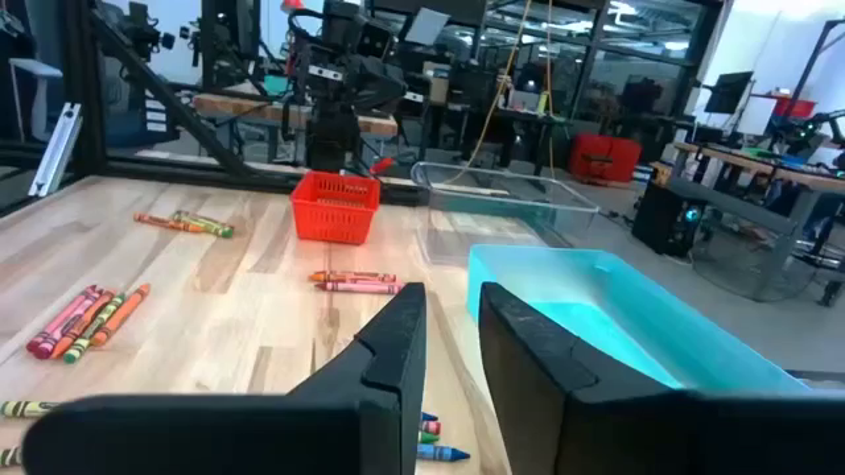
Query: does the gripper need to shift left to line up with the pink crayon at <93, 292>
Result: yes
Query: Distance of the pink crayon at <93, 292> from the lens? Use cm. Tell me briefly.
Result: I'd estimate 34.9 centimeters.
Query: Sideways, where's the blue crayon at <429, 453> compared to the fingertips? Use cm. Tell me briefly.
Result: Just about 0.5 centimeters to the left.
Query: Is the gripper currently to the right of the red crayon at <362, 288>, so that it must move left?
Result: yes
Query: How much reach is still needed along the approach axis to get level with the blue crayon at <429, 453>? Use cm. Tell me briefly.
Result: 10.5 centimeters ahead.
Query: How far does the TCP still need to travel forward to reach the level of the red crayon at <362, 288>? Use cm. Tell me briefly.
Result: 28.6 centimeters forward.
